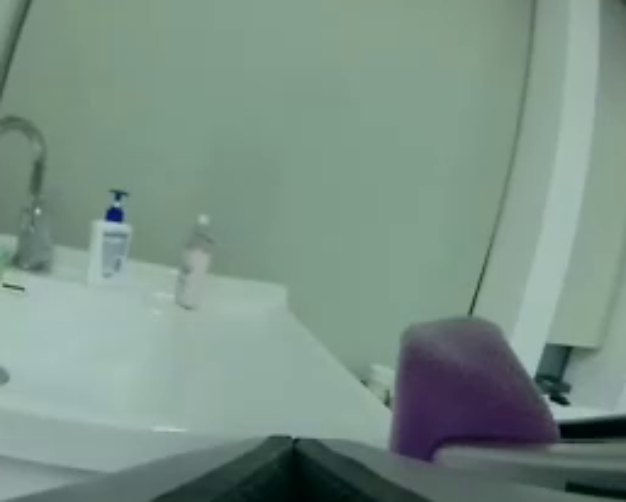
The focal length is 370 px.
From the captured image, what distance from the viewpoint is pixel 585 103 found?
3.634 feet

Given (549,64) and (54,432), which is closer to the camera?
(54,432)

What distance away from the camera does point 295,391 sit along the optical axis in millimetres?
388

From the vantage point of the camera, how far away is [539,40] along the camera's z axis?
3.810 feet

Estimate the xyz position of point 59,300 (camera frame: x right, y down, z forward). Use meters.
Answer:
(-0.411, 0.080, 0.517)

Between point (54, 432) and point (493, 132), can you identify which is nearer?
point (54, 432)

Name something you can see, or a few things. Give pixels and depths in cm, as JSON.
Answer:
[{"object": "faucet", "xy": [35, 237], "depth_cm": 53.1}]

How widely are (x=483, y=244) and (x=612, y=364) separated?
3.760 feet

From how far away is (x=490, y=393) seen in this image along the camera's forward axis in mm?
125

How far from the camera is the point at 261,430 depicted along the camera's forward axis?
28.6 centimetres

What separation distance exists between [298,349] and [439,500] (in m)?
0.478

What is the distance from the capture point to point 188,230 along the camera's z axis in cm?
87.3

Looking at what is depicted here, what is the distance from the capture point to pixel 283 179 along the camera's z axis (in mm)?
940

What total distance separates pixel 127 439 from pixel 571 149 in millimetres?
1418

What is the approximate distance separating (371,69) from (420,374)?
1024 mm

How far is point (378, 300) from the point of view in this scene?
1102 mm

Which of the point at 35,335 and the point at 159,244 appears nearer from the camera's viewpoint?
the point at 35,335

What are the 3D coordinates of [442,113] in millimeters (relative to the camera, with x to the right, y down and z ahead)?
(404, -428, 1085)
